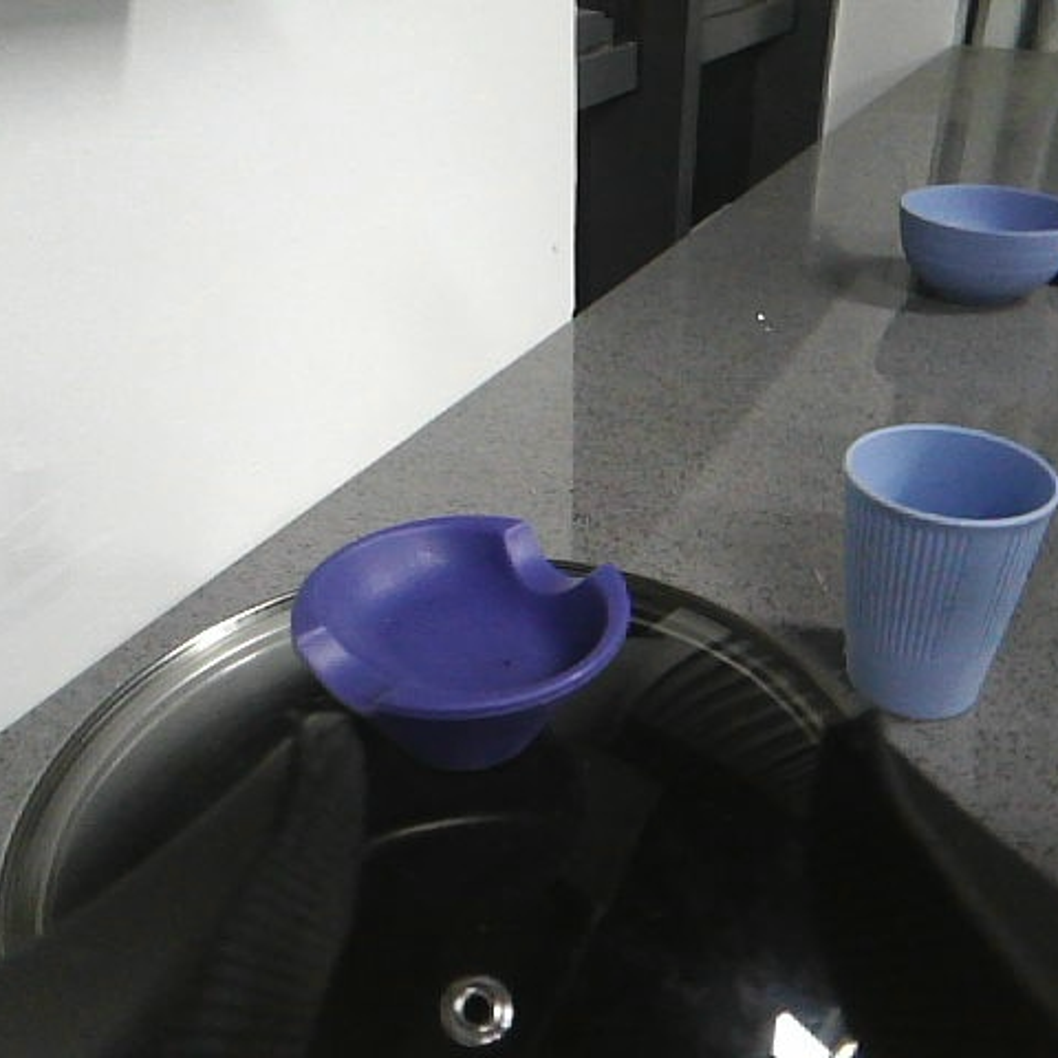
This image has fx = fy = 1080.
> Okay, and how long is the blue cup at <955, 583>?
approximately 12.0 centimeters
> Determine whether the blue bowl at <984, 243> or the blue cup at <955, 583> is closer to the camera.
the blue cup
